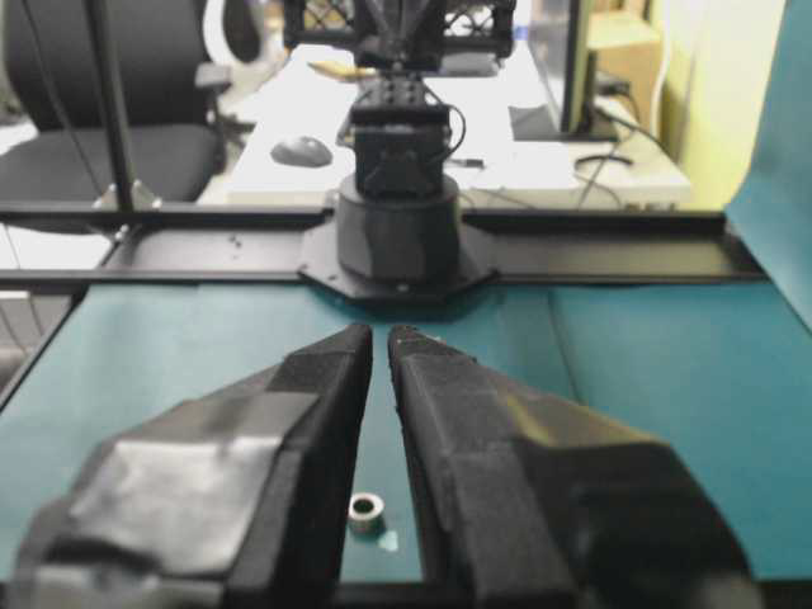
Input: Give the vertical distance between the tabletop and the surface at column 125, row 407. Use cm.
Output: 0.0 cm
